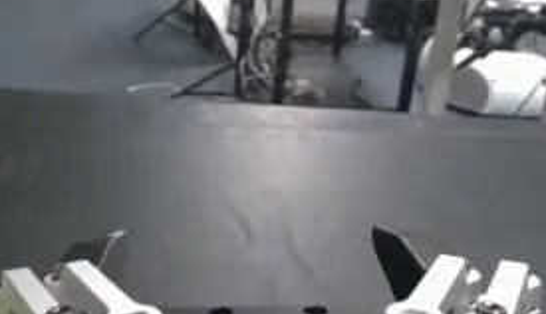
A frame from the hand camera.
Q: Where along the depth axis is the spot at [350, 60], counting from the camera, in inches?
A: around 136.0 inches
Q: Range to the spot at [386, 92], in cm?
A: around 306.9 centimeters
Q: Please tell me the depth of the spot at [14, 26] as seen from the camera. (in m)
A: around 3.444 meters
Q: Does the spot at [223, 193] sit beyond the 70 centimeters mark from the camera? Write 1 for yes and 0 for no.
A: 0
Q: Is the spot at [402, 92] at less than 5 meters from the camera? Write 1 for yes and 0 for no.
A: 1
